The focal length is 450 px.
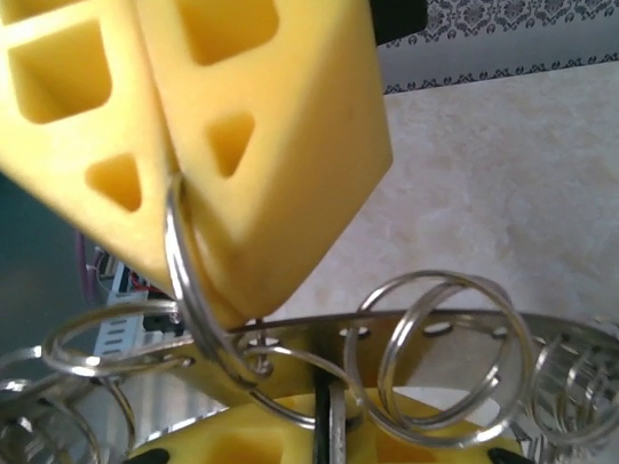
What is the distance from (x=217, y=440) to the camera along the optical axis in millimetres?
70

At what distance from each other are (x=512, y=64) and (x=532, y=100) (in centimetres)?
13.7

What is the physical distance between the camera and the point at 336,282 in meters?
0.457

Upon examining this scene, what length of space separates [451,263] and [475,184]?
0.120 meters

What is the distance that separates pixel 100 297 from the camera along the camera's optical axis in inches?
19.18

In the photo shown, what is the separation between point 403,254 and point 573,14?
0.498 m

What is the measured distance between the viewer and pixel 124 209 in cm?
4.8

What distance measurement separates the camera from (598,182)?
49.4 cm

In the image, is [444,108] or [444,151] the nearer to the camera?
[444,151]

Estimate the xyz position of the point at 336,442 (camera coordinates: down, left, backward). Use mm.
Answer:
(31, -4, -65)

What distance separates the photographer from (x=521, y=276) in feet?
1.416

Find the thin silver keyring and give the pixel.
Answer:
(174,266)

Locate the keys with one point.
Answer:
(443, 324)

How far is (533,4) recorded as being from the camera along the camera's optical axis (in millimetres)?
640

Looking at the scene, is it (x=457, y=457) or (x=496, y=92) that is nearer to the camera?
(x=457, y=457)

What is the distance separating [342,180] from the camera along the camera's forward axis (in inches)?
2.18

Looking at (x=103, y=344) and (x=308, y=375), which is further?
(x=103, y=344)

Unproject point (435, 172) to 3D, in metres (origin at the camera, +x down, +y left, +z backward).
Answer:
(-0.073, -0.153, -0.541)
